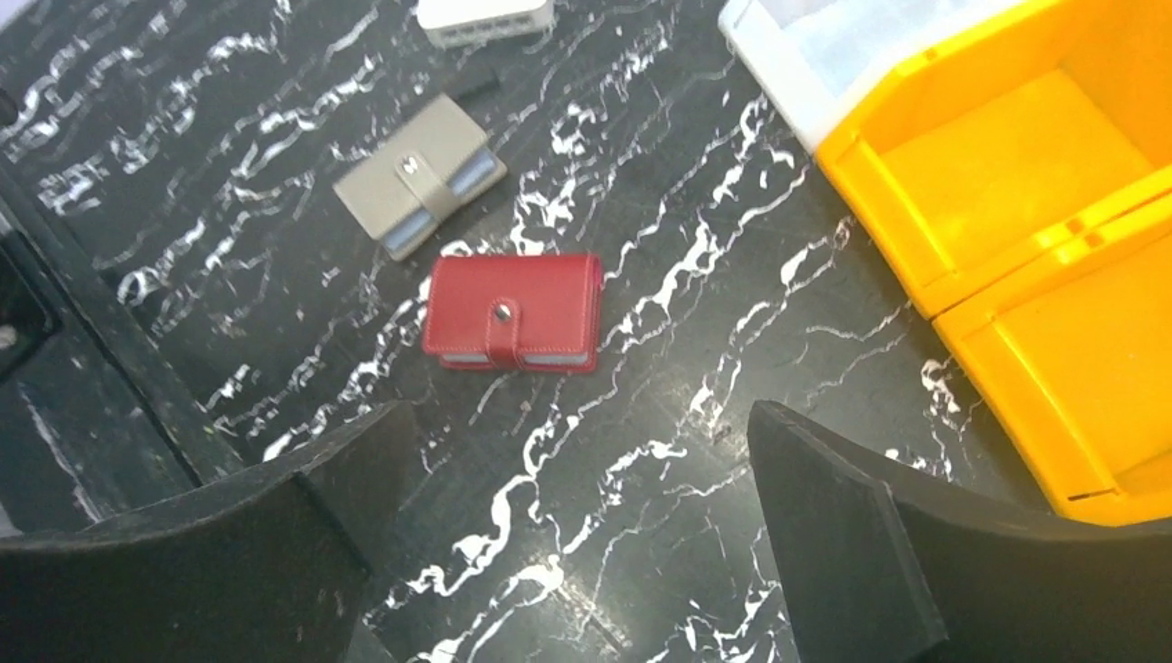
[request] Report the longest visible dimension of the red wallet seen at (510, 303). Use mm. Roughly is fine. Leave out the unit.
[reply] 107
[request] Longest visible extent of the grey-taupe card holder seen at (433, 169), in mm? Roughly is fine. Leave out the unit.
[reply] 102
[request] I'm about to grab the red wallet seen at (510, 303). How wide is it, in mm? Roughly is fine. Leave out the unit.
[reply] 70
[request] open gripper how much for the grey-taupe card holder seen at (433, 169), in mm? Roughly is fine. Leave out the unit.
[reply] 65
